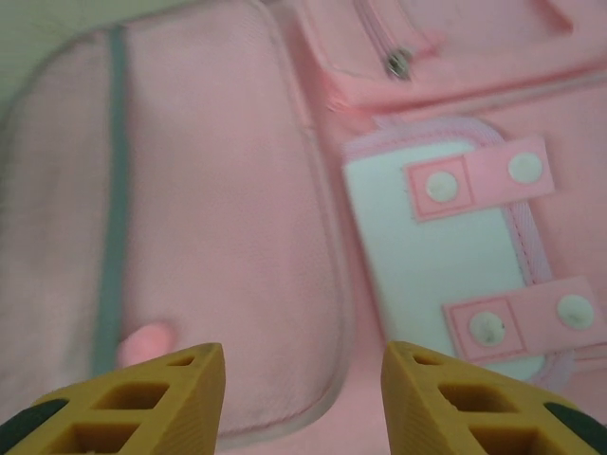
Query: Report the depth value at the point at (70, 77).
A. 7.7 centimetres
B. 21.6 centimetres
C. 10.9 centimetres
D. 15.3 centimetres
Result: B
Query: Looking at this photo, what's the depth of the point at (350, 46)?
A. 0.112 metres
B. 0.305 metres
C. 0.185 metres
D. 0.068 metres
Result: C
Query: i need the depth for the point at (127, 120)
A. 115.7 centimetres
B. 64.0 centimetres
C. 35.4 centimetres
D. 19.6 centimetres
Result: D
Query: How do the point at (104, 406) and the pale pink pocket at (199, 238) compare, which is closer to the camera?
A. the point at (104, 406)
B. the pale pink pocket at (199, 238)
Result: A
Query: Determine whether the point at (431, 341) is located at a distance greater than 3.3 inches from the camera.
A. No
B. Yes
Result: B
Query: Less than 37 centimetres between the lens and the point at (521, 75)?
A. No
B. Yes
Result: B
